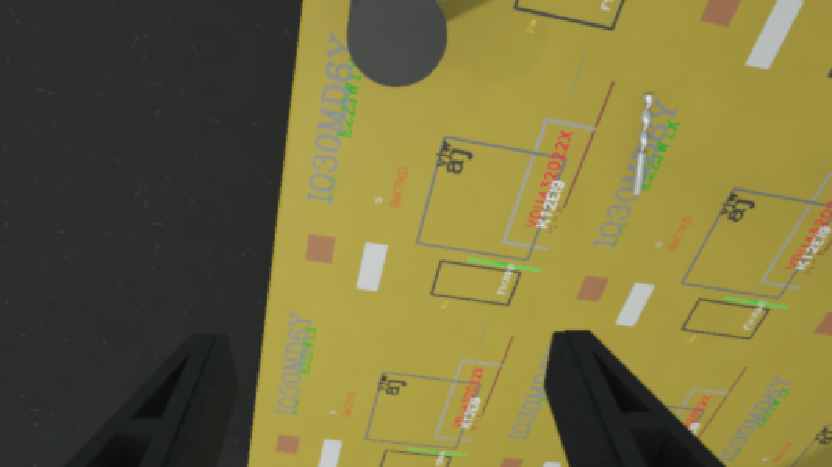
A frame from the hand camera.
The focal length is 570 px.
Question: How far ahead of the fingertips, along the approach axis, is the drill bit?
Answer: 22.9 cm from the fingertips.

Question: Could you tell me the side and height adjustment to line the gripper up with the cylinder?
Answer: Move the gripper 0.3 cm to the right and 2.5 cm up.

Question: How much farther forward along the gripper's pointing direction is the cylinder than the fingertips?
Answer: 15.6 cm or so.

